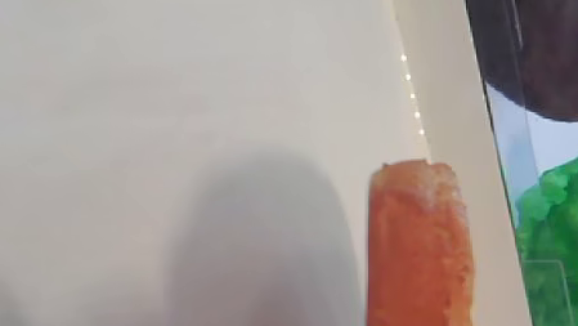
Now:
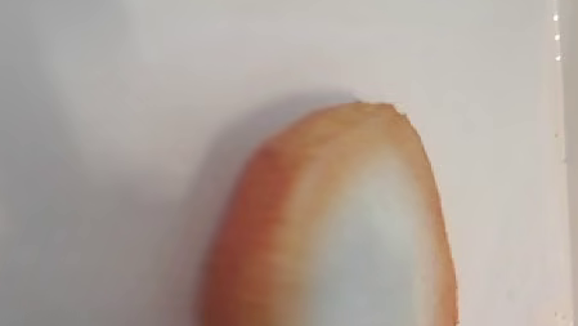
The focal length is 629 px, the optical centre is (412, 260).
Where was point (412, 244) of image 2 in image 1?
moved
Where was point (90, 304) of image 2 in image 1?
out of view
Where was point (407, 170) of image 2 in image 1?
moved
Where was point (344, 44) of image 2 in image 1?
[182, 133]
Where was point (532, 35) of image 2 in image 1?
[388, 103]
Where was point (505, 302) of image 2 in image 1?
out of view
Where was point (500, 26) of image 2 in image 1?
[354, 97]
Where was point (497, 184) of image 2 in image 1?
hidden
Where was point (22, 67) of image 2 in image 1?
out of view
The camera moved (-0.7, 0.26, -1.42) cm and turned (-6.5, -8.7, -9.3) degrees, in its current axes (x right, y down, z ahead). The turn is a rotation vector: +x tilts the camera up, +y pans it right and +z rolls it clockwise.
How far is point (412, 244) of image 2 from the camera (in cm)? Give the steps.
In image 1: it moved, so can't triangulate
Estimated depth ≈ 16.7 cm
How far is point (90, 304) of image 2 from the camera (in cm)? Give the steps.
In image 1: out of view, so can't triangulate
Estimated depth ≈ 14.3 cm
